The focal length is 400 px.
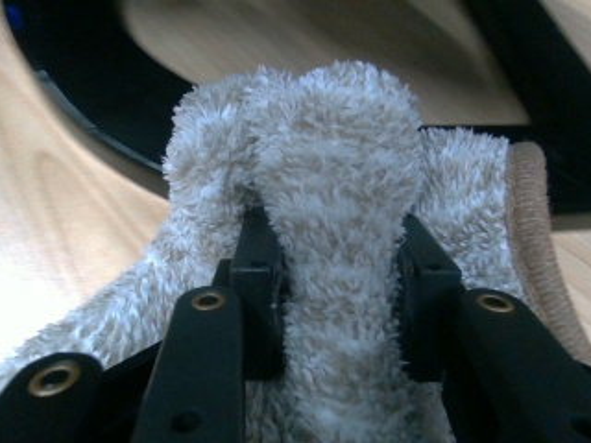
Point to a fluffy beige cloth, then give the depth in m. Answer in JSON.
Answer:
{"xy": [340, 139], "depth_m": 0.092}

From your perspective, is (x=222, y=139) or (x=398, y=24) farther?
(x=398, y=24)

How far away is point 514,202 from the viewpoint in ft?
0.337

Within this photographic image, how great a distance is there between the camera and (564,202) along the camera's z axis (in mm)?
135

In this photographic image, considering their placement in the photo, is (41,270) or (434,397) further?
(41,270)

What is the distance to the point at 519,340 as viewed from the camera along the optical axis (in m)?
0.061

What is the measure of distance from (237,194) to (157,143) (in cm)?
3.5

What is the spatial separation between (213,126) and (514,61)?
0.153m

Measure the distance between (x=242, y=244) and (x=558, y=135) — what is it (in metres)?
0.141

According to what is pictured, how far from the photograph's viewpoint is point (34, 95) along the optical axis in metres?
0.144

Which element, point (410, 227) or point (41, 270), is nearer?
point (410, 227)

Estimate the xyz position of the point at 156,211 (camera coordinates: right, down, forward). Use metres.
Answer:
(-0.044, -0.003, 0.125)

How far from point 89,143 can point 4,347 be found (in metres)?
0.065

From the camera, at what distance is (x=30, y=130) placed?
0.136m

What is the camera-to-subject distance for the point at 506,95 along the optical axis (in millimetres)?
175

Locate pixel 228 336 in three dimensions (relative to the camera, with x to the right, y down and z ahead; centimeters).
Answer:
(-1.1, 1.8, 6.2)

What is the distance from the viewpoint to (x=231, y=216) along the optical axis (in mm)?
95

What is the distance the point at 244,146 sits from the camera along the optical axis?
9.6cm
